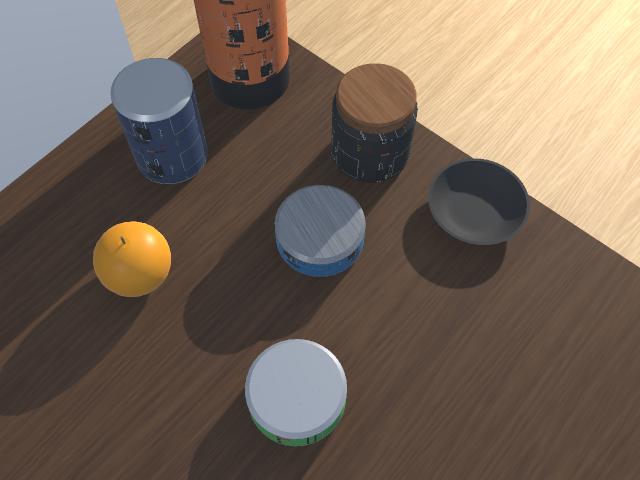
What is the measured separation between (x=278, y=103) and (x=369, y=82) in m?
0.143

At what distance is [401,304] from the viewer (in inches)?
26.52

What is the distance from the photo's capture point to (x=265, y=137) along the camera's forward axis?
2.504ft

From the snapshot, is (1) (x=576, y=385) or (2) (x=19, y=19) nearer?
(1) (x=576, y=385)

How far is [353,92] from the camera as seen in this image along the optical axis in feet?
2.195

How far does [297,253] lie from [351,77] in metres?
0.172

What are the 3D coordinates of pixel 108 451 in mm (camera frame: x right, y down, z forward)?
(-178, 178, 610)

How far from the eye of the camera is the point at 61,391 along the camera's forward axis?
63.5 cm

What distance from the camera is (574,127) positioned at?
1.764m

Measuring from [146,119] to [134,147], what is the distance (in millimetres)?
57

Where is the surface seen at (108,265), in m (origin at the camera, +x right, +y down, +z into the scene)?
(-0.183, 0.022, 0.629)

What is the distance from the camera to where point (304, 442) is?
1.963 feet

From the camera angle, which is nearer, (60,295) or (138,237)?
(138,237)

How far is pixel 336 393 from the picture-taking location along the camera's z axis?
59.8 centimetres

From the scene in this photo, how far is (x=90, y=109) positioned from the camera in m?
1.220

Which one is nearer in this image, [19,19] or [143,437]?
[143,437]

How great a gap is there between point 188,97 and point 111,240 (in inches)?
5.70
